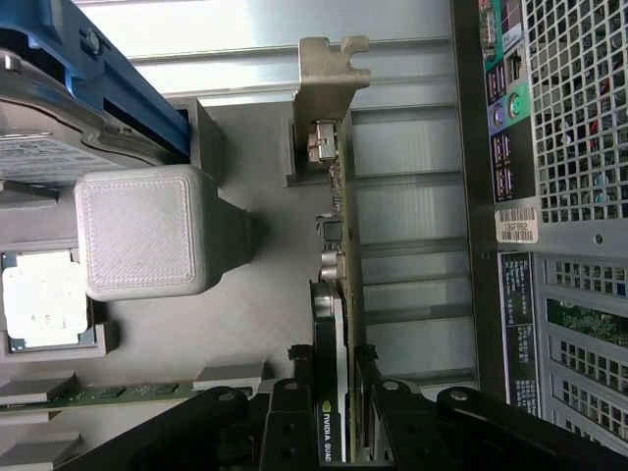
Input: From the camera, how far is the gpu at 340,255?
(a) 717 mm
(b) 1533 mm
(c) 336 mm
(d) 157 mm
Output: d
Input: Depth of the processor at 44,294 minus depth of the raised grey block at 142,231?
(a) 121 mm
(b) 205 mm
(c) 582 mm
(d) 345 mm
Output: a
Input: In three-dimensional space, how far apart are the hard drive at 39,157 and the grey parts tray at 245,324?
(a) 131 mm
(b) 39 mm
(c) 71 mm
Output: a
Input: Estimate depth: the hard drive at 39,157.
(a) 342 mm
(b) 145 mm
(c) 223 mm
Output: b
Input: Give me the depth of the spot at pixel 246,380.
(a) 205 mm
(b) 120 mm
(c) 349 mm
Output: a
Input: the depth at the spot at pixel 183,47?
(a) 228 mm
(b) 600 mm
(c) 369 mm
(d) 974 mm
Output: a
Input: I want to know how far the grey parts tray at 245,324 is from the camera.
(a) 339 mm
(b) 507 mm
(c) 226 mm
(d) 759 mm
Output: c
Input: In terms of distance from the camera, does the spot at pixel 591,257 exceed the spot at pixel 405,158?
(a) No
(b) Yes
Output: a
